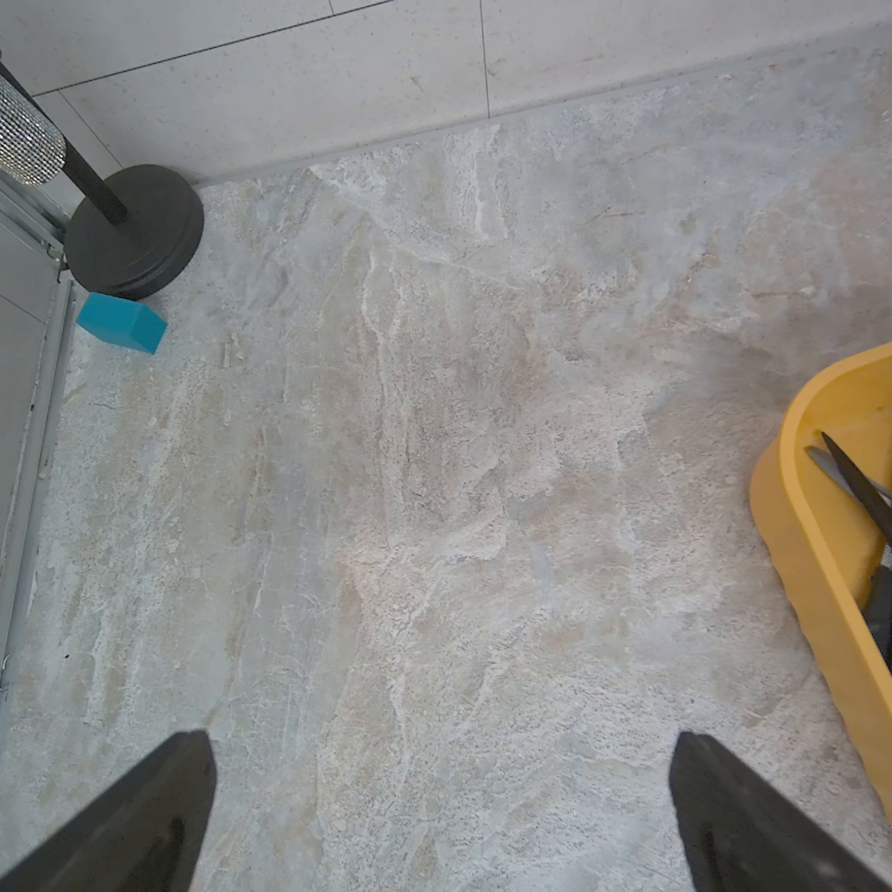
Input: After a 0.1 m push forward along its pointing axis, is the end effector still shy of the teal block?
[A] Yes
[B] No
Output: [A] Yes
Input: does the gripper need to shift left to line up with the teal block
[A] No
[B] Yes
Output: [B] Yes
